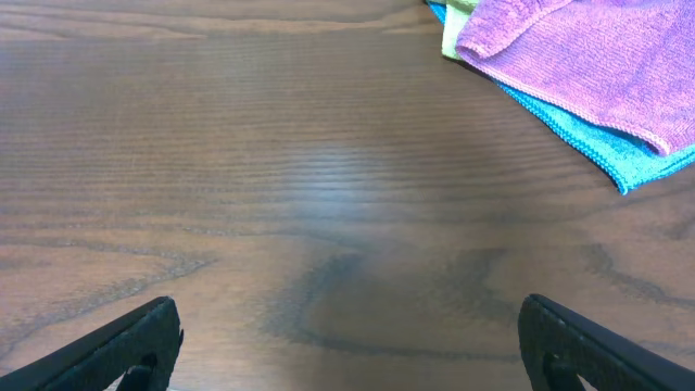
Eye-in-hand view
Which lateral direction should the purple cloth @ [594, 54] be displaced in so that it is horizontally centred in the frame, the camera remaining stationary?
left
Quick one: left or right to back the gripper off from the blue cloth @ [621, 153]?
left
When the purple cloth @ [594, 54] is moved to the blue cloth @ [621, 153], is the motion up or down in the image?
down
